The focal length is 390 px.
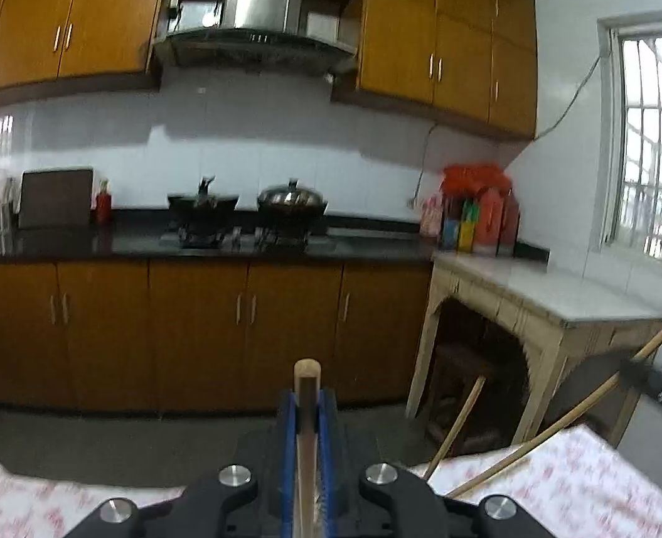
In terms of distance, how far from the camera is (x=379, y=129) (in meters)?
2.054

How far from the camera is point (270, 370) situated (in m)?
1.581

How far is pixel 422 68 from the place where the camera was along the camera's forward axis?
1.647m

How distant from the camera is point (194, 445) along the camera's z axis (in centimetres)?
137.1

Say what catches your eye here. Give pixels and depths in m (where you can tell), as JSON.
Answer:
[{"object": "pink floral cloth", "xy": [590, 498], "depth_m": 0.485}, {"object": "pale side table", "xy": [546, 297], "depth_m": 1.084}, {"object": "wooden chopstick", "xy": [305, 373]}]

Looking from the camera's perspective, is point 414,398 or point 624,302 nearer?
point 624,302

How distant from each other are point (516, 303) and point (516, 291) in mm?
41

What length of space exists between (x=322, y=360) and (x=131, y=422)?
2.948ft

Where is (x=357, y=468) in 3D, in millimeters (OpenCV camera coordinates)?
(7, 44, 78)

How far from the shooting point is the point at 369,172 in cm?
209.4

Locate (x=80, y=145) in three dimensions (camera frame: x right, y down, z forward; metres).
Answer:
(-1.249, -0.661, 1.590)

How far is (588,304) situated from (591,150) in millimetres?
978

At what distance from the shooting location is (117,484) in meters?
1.055

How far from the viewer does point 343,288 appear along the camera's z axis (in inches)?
62.31

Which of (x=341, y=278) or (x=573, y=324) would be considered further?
(x=341, y=278)

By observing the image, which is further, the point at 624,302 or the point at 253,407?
the point at 253,407

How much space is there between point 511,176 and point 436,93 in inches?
32.07

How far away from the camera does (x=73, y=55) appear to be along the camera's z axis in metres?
1.174
